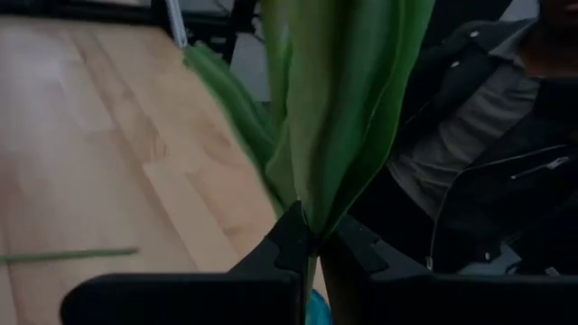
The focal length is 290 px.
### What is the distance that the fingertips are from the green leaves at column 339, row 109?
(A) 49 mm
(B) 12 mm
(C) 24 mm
(A)

